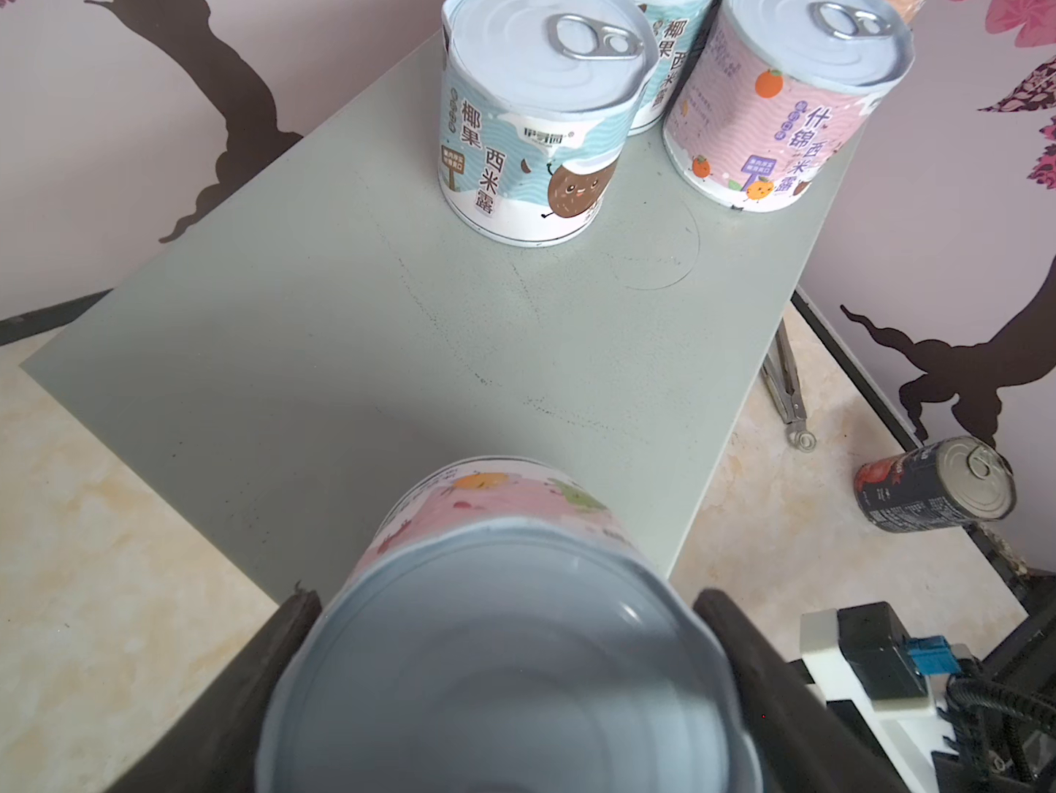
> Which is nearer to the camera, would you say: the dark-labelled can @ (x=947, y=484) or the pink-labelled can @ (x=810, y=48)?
The pink-labelled can.
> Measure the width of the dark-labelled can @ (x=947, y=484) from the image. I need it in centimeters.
About 7.6 cm.
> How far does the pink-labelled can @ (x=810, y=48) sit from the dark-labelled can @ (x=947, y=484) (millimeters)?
About 460 mm.
